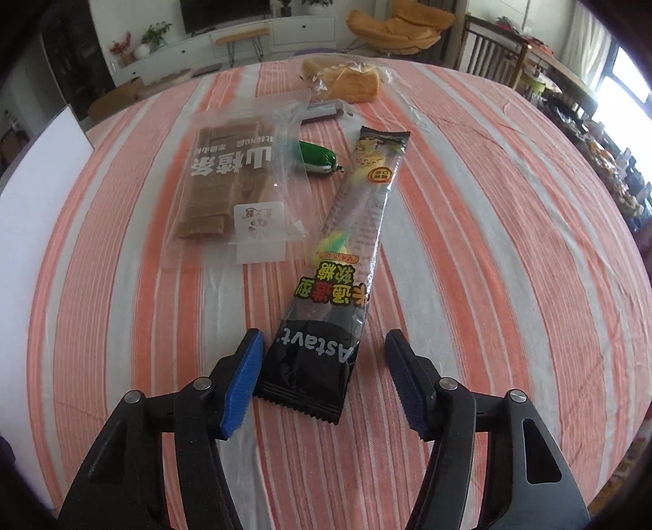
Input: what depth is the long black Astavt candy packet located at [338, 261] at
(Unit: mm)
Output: I'd estimate 126 mm.
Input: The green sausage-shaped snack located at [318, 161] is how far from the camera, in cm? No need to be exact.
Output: Roughly 16 cm.
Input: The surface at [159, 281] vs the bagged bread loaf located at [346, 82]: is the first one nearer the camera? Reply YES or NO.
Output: YES
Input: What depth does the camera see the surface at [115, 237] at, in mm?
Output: Approximately 156 mm.
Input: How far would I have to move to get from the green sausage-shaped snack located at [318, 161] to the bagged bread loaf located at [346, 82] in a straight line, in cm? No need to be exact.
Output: ~12 cm
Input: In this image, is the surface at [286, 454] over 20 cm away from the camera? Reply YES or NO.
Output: NO
